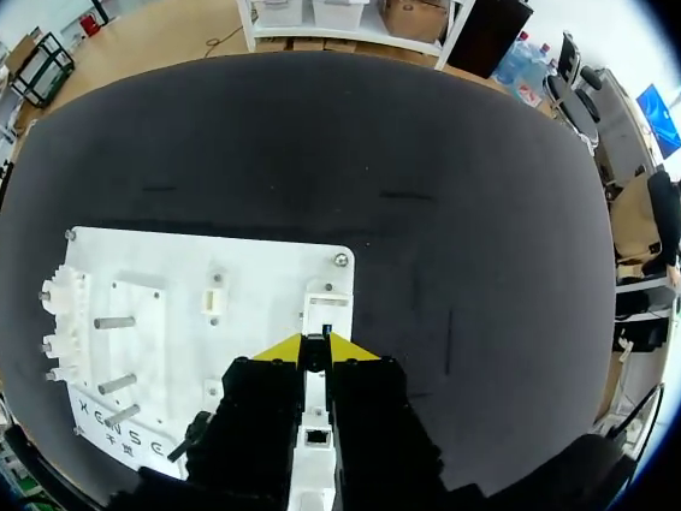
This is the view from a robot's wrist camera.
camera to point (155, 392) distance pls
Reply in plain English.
From the lens, point (155, 392) is about 140 millimeters away.
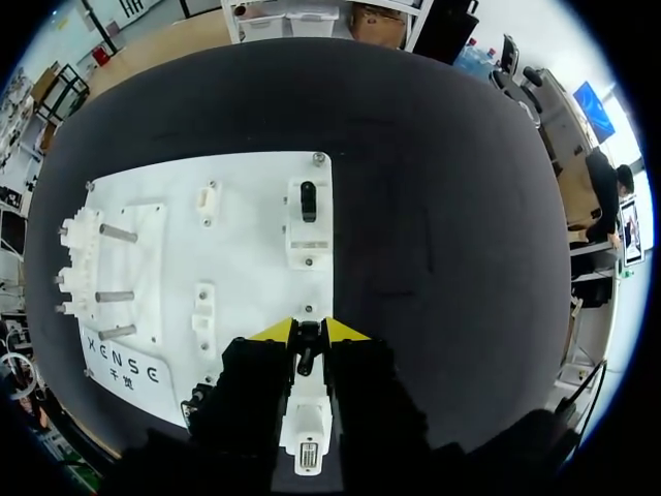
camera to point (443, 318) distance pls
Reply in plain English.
From the lens, point (443, 318) is about 159 millimeters away.
